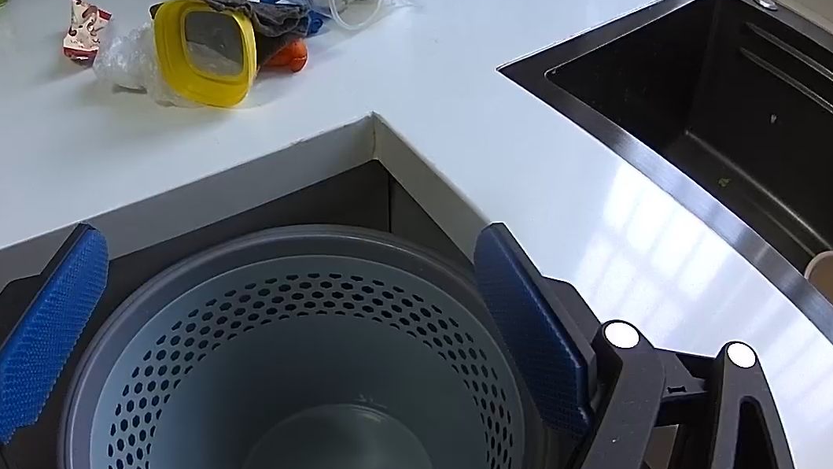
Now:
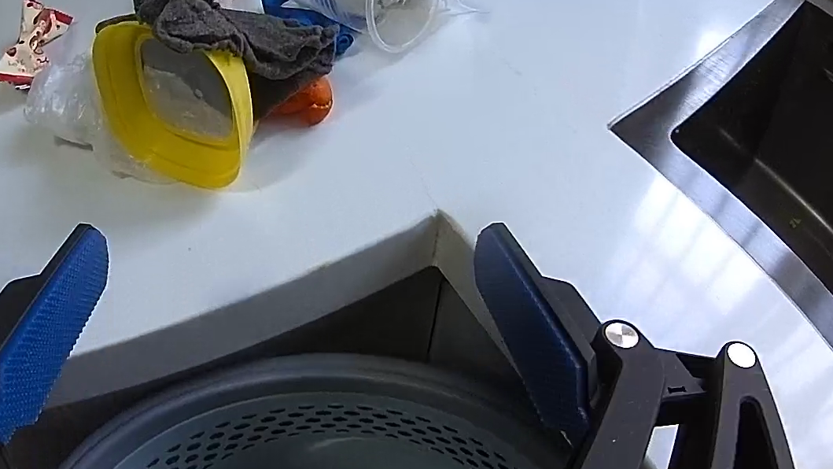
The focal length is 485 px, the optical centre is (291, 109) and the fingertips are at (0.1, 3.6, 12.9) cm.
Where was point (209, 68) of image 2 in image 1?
[231, 27]
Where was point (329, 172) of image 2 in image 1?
[303, 98]
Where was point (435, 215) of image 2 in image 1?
[371, 115]
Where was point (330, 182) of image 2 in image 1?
[304, 102]
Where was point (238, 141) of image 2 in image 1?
[247, 73]
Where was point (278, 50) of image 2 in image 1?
[272, 17]
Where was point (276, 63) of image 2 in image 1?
[271, 25]
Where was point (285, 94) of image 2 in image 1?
[275, 48]
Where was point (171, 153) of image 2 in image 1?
[200, 89]
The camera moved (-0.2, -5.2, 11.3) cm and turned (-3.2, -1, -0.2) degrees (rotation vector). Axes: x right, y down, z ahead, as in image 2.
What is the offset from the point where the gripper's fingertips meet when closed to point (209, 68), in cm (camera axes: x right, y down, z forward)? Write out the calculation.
Match in image 1: (231, 27)
Lens distortion: small
Without the rotation = (231, 27) rotated by (3.2, 1, 0.2) degrees = (239, -1)
Disparity in y = -1 − 68 = -69 px
Pixels from centre = -1 − 109 = -110 px
Depth = (focal length × move down − pixels from centre × move ahead) ÷ disparity = (485 × (-5.2) − (-110) × 11.3) ÷ (-69) = (-2522 − (-1243)) ÷ (-69) = -1279 ÷ (-69) = 18.5 cm
Right of the camera = (x − centre x) × depth ÷ focal length = (209 − 291) × 18.5 ÷ 485 = -3.1 cm
Down from the camera = (y − centre y) × depth ÷ focal length = (68 − 109) × 18.5 ÷ 485 = -1.6 cm
Offset = (right, down, depth) − fingertips = (-3.1, -1.6, 18.5) − (0.1, 3.6, 12.9) = (-3.2, -5.2, 5.6) cm
Between the fingers? no
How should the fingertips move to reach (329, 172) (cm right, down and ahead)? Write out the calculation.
Match in image 1: (303, 98)
Lens distortion: small
Without the rotation = (303, 98) rotated by (3.2, 1, 0.2) degrees = (312, 71)
Disparity in y = 71 − 172 = -101 px
Pixels from centre = 71 − 109 = -38 px
Depth = (focal length × move down − pixels from centre × move ahead) ÷ disparity = (485 × (-5.2) − (-38) × 11.3) ÷ (-101) = (-2522 − (-429.4)) ÷ (-101) = -2092.6 ÷ (-101) = 20.7 cm
Right of the camera = (x − centre x) × depth ÷ focal length = (329 − 291) × 20.7 ÷ 485 = 1.6 cm
Down from the camera = (y − centre y) × depth ÷ focal length = (172 − 109) × 20.7 ÷ 485 = 2.7 cm
Offset = (right, down, depth) − fingertips = (1.6, 2.7, 20.7) − (0.1, 3.6, 12.9) = (1.5, -0.9, 7.8) cm
Between the fingers? no
